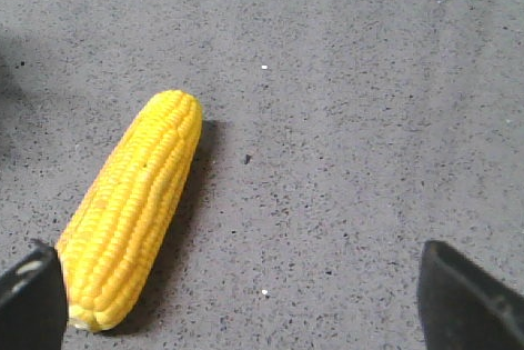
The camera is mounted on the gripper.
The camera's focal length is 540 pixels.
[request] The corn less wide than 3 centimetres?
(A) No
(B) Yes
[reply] (A) No
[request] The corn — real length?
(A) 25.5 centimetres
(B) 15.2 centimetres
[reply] (B) 15.2 centimetres
